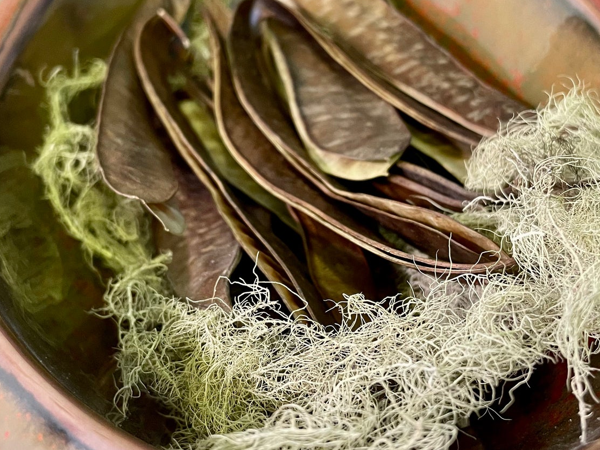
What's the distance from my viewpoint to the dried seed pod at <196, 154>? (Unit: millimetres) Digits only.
319
